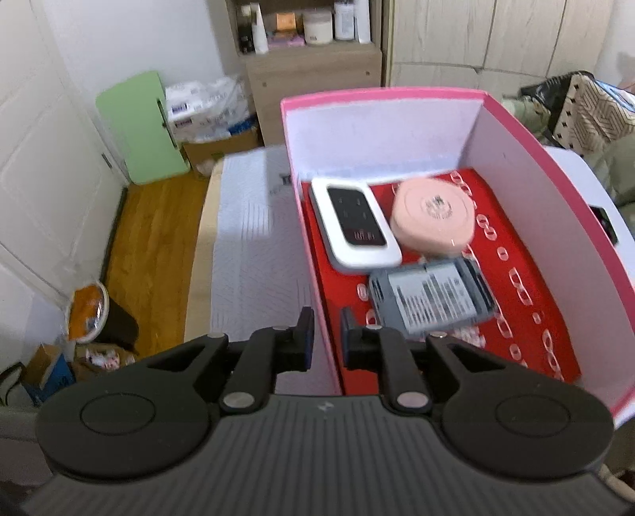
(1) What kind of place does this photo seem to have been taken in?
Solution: It looks like a cluttered room in a home, with a white door and a wooden floor.
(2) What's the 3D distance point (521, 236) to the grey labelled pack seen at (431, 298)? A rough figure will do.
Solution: It's about 5 inches.
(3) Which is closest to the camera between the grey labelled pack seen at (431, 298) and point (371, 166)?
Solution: Pretty sure it's the grey labelled pack seen at (431, 298).
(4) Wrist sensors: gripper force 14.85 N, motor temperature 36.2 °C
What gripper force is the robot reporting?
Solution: The reported gripper force is 14.85 N.
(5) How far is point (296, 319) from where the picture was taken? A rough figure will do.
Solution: I'd estimate 9 inches.
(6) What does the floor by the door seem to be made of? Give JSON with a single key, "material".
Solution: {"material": "wood or a wood-look covering"}
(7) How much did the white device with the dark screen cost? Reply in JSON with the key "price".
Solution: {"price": "can't tell from the photo"}
